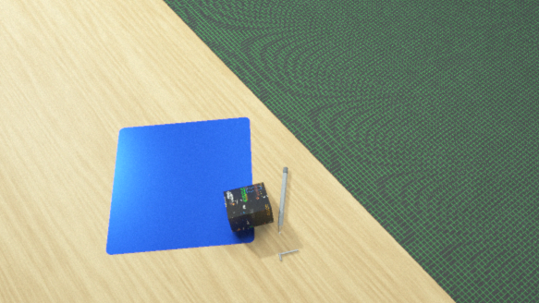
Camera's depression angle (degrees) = 55
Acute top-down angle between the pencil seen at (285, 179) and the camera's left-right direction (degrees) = 84
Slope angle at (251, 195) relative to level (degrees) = 31
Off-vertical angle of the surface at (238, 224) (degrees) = 0
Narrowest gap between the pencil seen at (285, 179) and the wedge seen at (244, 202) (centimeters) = 0.7
